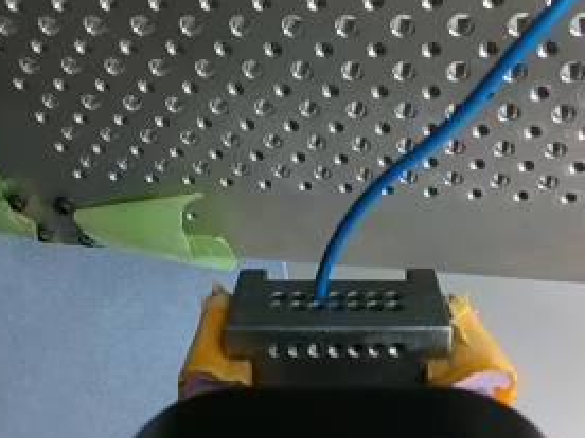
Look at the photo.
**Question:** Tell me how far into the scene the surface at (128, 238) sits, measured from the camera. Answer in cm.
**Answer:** The surface at (128, 238) sits about 36.7 centimeters away.

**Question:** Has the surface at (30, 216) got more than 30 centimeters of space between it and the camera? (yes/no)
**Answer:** yes

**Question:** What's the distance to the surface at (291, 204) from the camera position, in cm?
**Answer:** 32.7 centimeters from the camera.

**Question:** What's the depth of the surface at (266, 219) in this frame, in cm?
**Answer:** Looks like 34.2 centimeters.

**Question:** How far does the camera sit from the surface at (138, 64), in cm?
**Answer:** It's roughly 27.1 centimeters from the lens.

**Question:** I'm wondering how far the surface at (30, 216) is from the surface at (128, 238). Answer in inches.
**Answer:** ~2.7 inches

